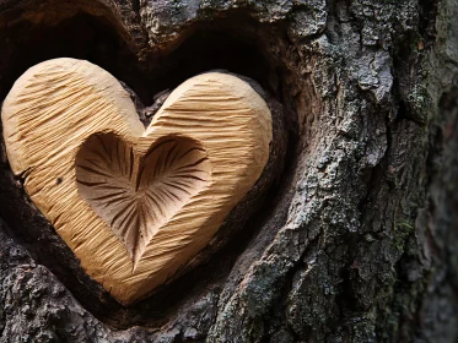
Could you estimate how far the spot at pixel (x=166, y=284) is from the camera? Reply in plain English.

0.566 m.

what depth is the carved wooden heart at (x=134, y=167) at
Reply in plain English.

0.565 m or so.

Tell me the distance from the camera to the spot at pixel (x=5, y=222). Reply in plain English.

Close to 0.579 m.

